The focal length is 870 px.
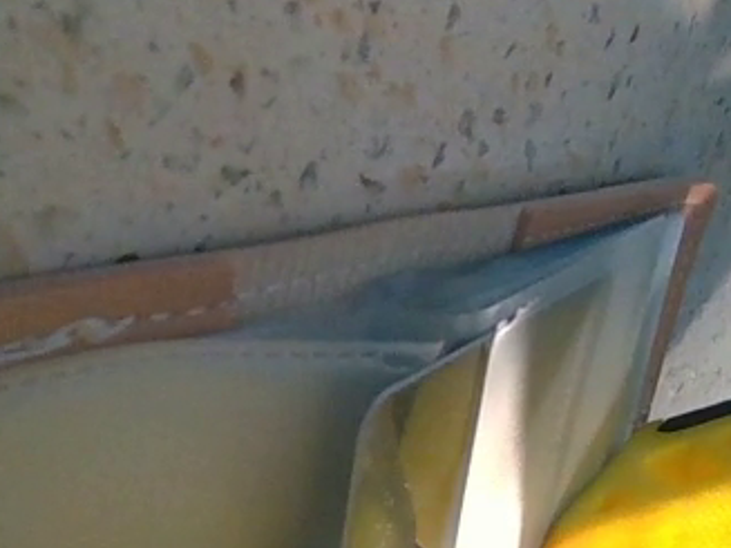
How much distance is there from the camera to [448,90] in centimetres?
9.0

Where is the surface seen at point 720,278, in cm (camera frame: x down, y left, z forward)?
(0.1, -7.5, 18.4)

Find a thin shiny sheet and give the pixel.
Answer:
[432,479]

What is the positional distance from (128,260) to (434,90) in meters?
0.037

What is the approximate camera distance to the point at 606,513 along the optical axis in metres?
0.127

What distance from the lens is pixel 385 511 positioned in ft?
0.302

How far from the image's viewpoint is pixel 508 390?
0.327 ft

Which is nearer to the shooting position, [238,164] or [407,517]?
[238,164]

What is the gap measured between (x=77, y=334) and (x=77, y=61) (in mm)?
19

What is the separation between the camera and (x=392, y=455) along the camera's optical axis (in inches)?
3.52

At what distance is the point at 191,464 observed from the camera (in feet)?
0.239

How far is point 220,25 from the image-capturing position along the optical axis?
0.067 metres

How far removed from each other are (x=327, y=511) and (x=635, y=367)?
0.066m

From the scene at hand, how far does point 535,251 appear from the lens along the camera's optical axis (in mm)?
108

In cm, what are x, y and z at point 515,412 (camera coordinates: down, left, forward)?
(1.7, -1.8, 10.3)

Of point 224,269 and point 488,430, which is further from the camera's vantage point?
point 488,430

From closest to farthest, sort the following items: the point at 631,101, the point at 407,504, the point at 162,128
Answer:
the point at 162,128 → the point at 407,504 → the point at 631,101
